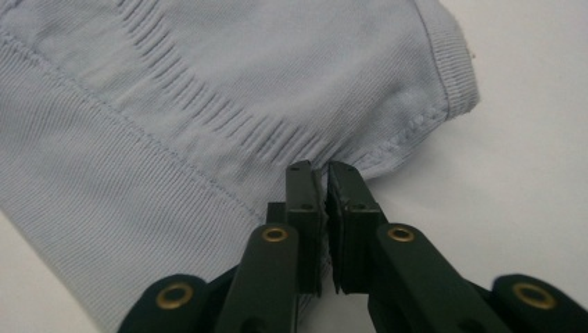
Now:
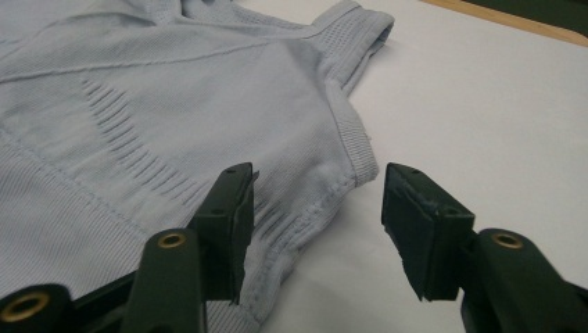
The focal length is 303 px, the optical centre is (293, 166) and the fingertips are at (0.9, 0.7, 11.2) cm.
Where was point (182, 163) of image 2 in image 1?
[234, 90]
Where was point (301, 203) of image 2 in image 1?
[373, 138]
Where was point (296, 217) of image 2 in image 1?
[364, 153]
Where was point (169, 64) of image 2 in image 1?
out of view
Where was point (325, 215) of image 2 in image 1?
[401, 154]
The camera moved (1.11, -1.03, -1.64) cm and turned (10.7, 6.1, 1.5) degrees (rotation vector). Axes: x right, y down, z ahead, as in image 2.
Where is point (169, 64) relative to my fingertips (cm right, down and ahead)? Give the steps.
Match in image 1: out of view, so can't triangulate
Depth ≈ 21.9 cm
Right of the camera = (x - centre x) · depth / focal length = (169 - 293) · 21.9 / 303 = -9.0 cm
Down from the camera = (y - centre y) · depth / focal length = (64 - 166) · 21.9 / 303 = -7.4 cm
From the fingertips = (right, down, depth) - fingertips = (-9.0, -7.4, 21.9) - (0.9, 0.7, 11.2) = (-9.9, -8.1, 10.7) cm
Between the fingers? no
